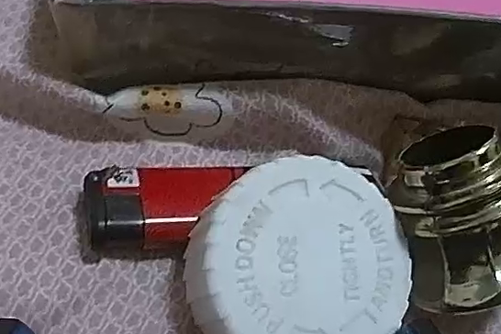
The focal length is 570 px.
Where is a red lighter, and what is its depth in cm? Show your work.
Location: (156, 204)
Edges: (165, 167), (165, 255)
Span in pixels = 255 - 167 = 88 px
Physical span ≈ 2.1 cm
Distance from the camera = focal length × physical span / span in pixels = 570 × 2.1 / 88 = 13.6 cm
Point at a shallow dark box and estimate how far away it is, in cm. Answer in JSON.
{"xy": [229, 48], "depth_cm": 14.3}
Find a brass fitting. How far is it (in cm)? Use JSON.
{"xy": [468, 227], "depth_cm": 11.7}
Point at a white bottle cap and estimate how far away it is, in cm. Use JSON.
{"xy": [298, 268], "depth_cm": 11.6}
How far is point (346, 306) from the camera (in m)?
0.116
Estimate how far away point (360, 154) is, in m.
0.158
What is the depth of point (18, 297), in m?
0.124
